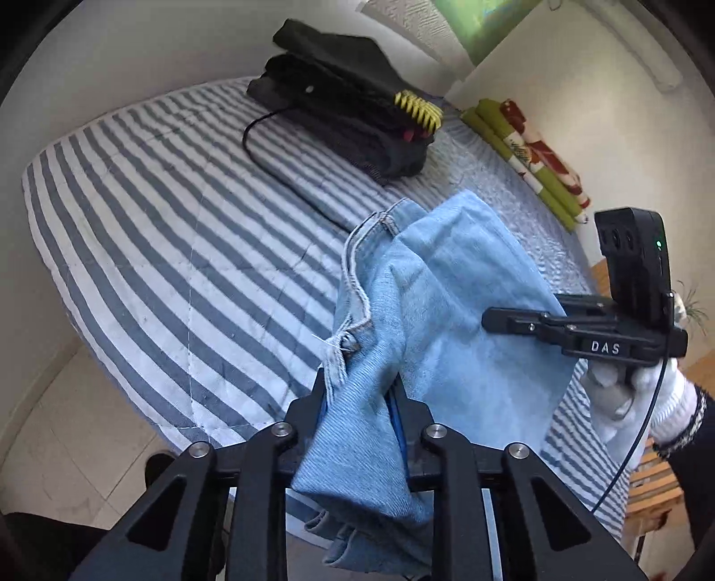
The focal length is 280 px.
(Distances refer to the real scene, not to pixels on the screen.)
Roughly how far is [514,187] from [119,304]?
1.041 meters

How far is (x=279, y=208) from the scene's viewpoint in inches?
8.84

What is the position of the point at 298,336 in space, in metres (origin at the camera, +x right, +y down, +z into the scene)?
(-0.038, 0.021, 0.179)

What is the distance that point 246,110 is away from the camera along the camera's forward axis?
282mm

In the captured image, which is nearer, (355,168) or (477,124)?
(355,168)

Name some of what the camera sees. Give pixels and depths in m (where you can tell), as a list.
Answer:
- striped bed [157,224]: 0.162 m
- black cable [245,140]

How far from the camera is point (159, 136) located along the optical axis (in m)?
0.197

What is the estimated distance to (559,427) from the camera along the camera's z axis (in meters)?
0.274

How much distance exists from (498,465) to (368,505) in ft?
0.133

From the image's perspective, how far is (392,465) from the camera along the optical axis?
0.245 ft

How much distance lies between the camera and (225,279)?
0.173m

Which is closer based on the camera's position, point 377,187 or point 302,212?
point 302,212

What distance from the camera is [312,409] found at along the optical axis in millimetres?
88

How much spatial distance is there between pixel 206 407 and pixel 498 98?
1.966 meters

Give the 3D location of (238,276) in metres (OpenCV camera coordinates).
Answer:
(-0.081, -0.019, 0.178)

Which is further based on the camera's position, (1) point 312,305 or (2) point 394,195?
(2) point 394,195

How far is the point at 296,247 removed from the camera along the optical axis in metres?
0.214
